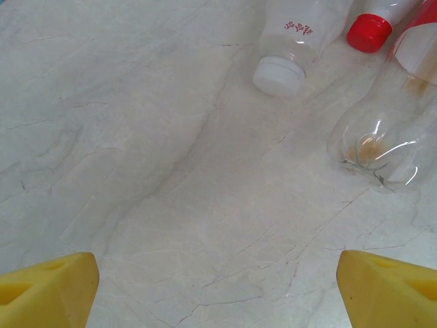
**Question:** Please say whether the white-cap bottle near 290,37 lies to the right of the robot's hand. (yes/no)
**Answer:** Yes

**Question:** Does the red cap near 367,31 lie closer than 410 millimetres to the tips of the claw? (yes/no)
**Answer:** Yes

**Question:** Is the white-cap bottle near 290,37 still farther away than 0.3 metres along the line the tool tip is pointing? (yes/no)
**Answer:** No

